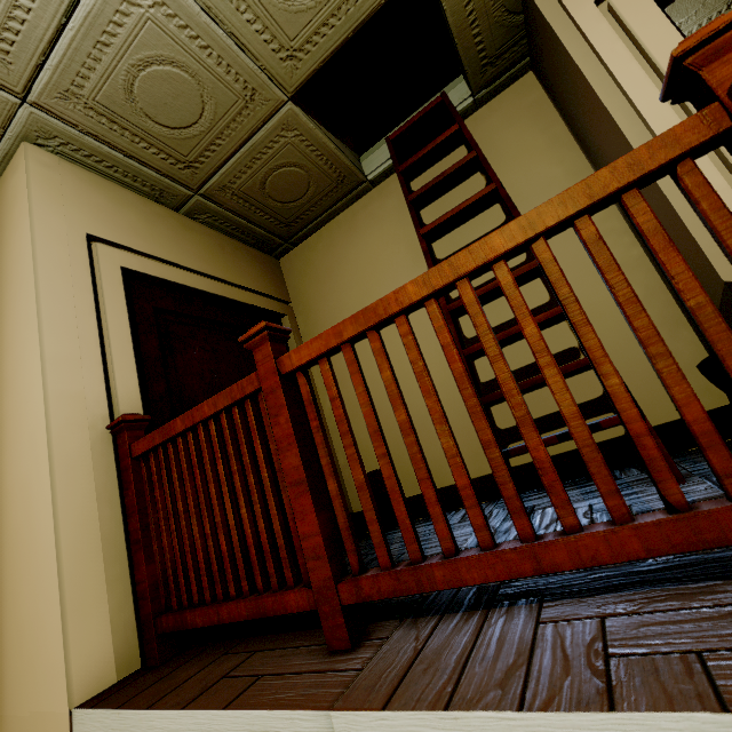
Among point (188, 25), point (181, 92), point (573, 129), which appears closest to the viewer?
point (188, 25)

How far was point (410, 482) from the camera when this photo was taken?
293 cm

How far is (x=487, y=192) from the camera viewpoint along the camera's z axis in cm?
228

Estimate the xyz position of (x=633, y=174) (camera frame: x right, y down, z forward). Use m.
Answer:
(0.60, -0.43, 0.82)

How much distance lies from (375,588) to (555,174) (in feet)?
9.26

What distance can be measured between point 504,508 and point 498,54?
9.92 ft

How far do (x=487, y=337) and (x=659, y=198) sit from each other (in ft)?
4.98

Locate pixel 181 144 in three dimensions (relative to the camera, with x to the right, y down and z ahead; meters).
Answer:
(-1.21, -1.45, 2.40)

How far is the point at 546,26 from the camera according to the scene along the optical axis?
207cm

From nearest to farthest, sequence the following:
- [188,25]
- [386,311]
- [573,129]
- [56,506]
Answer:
[386,311] → [56,506] → [188,25] → [573,129]

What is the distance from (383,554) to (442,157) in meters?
2.69

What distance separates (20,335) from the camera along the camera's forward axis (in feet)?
6.14

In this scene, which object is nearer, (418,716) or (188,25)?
(418,716)

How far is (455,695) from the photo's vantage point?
2.36ft

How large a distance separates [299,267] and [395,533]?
2.62 m

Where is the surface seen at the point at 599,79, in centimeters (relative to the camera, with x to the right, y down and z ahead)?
(119, -145, 185)

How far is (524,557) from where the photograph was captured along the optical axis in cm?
87

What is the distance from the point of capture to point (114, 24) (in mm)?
1763

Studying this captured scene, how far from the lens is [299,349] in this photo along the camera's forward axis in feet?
4.18

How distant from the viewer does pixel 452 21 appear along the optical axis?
223 centimetres

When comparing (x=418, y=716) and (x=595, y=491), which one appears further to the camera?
(x=595, y=491)

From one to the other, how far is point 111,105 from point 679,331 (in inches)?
139

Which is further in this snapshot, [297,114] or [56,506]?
[297,114]
